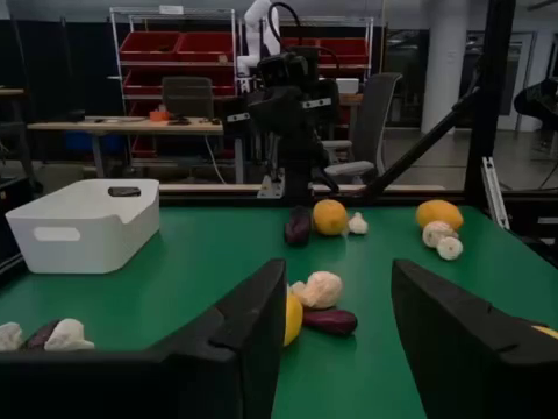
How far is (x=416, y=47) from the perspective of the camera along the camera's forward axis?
4.831m

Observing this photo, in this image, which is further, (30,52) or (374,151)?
(30,52)

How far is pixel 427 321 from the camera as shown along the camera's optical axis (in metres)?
0.080

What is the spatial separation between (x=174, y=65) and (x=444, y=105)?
346.4 cm

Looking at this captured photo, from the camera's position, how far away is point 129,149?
3.646 m

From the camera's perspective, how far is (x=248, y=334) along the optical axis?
64 millimetres

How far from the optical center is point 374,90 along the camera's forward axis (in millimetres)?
2041

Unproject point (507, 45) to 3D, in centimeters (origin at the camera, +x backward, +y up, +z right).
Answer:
(-64.5, 29.6, 41.3)

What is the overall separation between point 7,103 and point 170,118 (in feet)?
6.046

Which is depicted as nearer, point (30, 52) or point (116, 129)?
point (116, 129)

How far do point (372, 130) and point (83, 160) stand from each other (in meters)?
3.389

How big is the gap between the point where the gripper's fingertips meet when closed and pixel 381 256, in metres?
0.451

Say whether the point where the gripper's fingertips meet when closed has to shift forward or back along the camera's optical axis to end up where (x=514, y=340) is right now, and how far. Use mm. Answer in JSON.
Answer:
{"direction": "back", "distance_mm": 50}

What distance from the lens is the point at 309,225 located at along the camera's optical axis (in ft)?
1.992

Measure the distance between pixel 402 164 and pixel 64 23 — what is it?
4.759 m

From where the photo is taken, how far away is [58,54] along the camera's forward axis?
433.6 centimetres

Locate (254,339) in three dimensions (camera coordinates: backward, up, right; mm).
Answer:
(-66, -23, -4)

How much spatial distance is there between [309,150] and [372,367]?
1.547 feet

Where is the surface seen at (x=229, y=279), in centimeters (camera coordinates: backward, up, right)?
(-49.1, -9.1, -6.2)

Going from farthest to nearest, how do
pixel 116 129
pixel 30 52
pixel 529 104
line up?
1. pixel 30 52
2. pixel 116 129
3. pixel 529 104

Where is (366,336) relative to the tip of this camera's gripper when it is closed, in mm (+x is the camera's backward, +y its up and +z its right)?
(-263, -108, 69)

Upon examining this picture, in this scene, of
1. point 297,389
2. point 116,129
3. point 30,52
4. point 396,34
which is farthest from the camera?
point 396,34

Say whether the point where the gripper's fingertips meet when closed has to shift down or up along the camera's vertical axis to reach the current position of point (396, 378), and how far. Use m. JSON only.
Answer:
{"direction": "down", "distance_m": 0.127}

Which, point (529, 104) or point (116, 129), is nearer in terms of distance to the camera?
point (529, 104)

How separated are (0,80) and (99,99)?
1.063 metres

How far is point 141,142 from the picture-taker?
367.8cm

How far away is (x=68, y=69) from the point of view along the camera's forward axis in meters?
4.367
